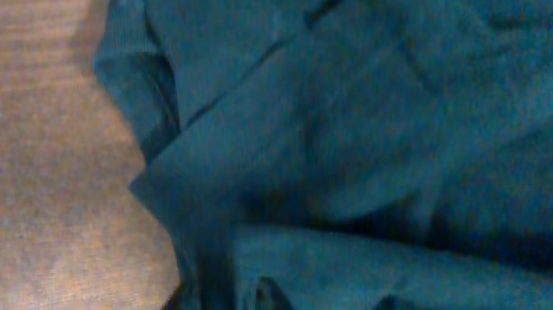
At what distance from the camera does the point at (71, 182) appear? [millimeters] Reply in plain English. The camera sees the point at (71, 182) at a depth of 140 millimeters.
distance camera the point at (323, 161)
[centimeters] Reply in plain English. The point at (323, 161) has a depth from the camera of 15.4 centimeters.
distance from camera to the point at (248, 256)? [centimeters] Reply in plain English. The camera is separated from the point at (248, 256) by 14.4 centimeters.
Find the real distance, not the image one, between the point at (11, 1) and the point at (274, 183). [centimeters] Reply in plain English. Measured point to point, the point at (11, 1) and the point at (274, 183) are 12.2 centimeters apart.
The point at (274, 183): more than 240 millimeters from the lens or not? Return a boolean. False
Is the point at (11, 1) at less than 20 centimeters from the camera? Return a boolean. True
